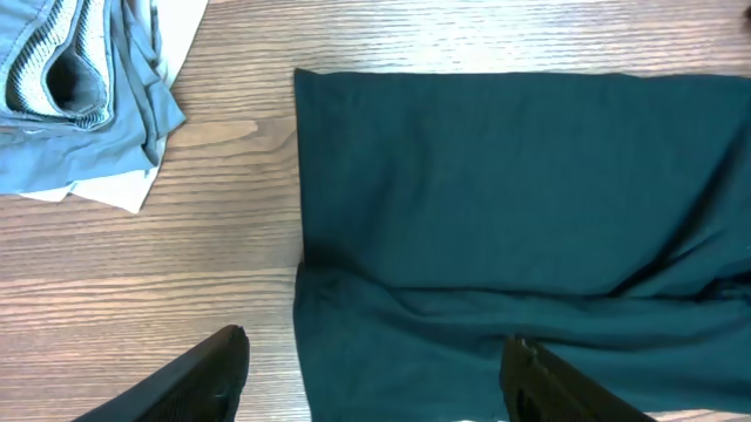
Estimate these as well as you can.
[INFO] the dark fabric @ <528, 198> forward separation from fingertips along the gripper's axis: 21 cm
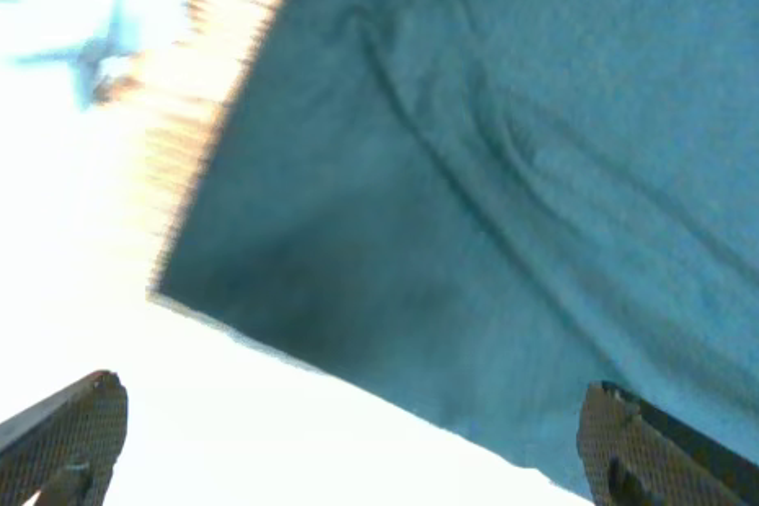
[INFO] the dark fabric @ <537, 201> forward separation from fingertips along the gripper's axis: 12 cm
